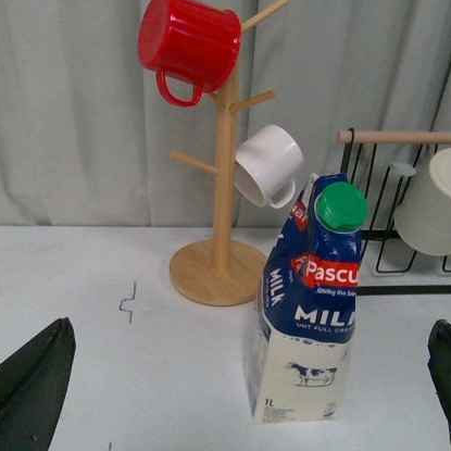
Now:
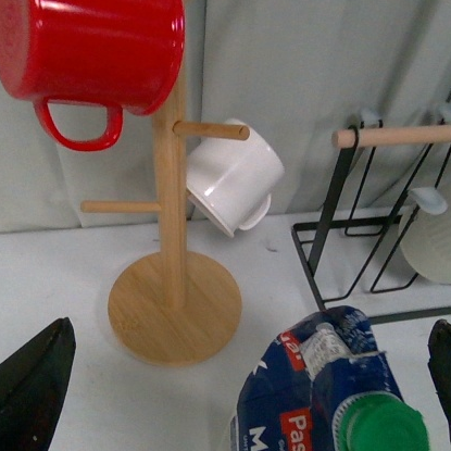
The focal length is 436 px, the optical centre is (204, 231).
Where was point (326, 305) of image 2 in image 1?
hidden
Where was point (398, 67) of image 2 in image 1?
[385, 101]
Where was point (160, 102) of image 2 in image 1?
[223, 81]
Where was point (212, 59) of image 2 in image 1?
[256, 86]
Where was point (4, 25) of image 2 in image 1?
[148, 34]
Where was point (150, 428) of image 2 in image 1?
[197, 339]
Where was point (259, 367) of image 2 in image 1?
[278, 241]
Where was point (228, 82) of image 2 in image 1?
[266, 103]
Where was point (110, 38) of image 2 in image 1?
[202, 39]
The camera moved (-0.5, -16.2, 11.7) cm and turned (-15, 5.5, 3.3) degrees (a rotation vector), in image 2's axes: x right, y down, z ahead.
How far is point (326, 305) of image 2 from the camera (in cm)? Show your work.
Match in image 1: hidden, so can't triangulate
Depth ~ 42.2 cm
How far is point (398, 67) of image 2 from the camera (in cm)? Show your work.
Match in image 1: (385, 101)
Lens distortion: small
Without the rotation = (385, 101) rotated by (15, -5.5, -3.3) degrees = (345, -40)
Disparity in y = -40 - 67 = -107 px
Pixels from centre = -40 - 231 = -271 px
Depth = (focal length * move down - pixels from centre * move ahead) / disparity = (436 * (-16.2) - (-271) * 11.7) / (-107) = (-7063.2 - (-3170.7)) / (-107) = -3892.5 / (-107) = 36.4 cm
